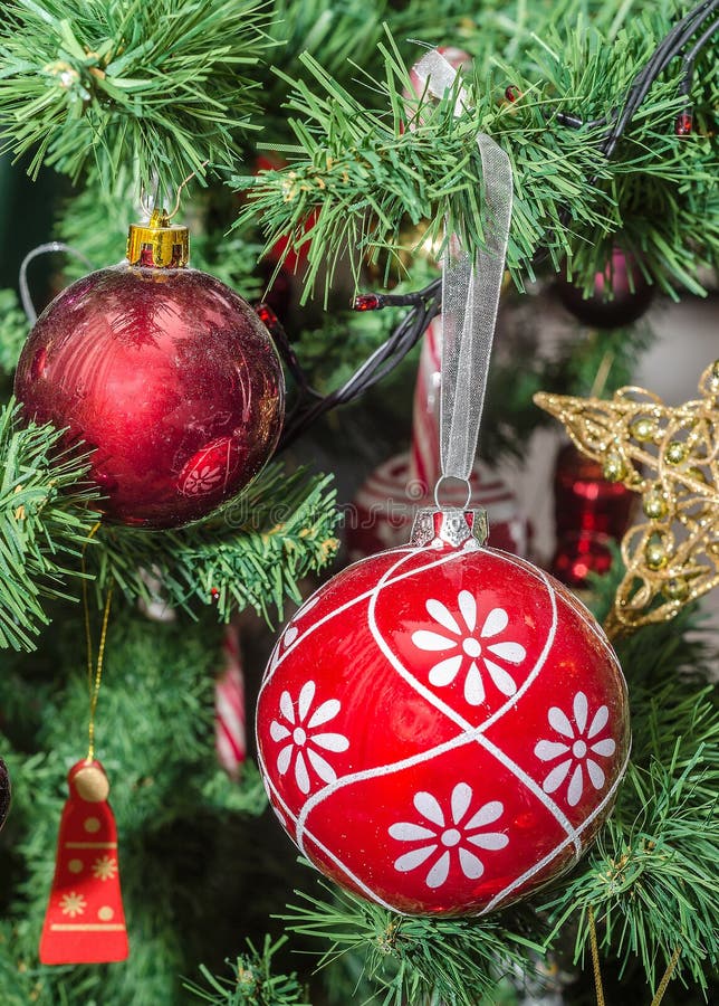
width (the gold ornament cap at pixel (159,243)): 14 mm
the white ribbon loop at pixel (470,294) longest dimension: 94 mm
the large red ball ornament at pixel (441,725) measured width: 80 mm
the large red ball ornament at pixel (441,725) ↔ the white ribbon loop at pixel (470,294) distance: 98 mm
